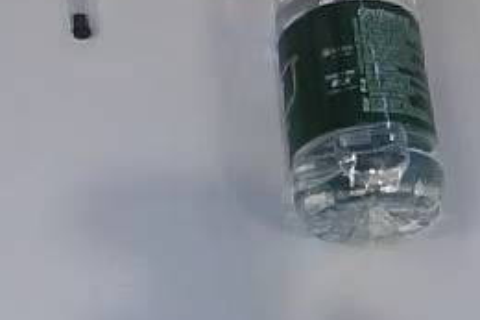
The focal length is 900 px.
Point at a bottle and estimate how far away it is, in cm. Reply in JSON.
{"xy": [351, 61], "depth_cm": 34.2}
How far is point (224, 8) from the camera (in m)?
0.417
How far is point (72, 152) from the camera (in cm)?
39.5
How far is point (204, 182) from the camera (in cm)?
39.1
